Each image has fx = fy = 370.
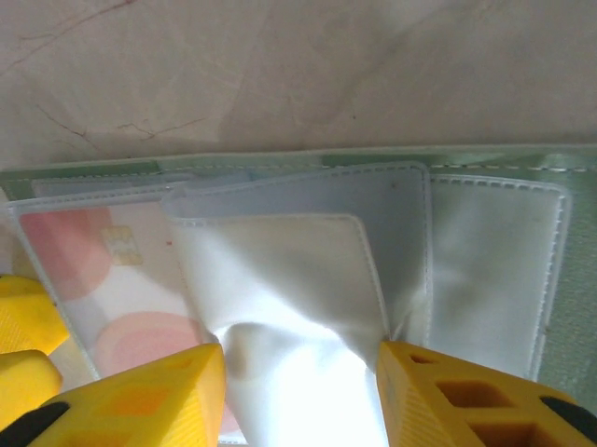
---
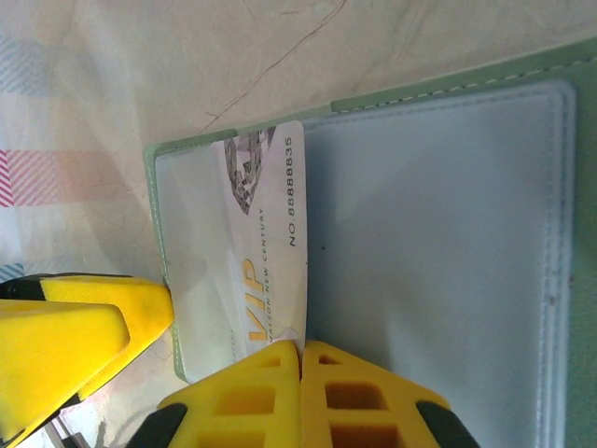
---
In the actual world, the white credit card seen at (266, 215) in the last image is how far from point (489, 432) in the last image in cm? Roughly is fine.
7cm.
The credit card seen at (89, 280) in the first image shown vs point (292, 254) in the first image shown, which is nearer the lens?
Point (292, 254) in the first image shown.
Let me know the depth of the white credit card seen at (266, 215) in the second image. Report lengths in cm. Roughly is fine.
9cm.
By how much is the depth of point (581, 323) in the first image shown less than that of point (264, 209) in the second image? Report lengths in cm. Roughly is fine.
2cm.
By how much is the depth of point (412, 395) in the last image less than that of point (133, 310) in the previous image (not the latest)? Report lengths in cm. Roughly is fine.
5cm.
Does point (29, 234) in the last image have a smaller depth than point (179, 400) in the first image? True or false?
False.
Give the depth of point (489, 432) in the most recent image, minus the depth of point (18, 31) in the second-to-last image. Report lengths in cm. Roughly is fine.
-2cm.
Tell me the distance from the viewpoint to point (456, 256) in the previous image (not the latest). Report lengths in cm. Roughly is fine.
8cm.
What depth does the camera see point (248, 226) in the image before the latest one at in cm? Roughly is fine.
8cm.
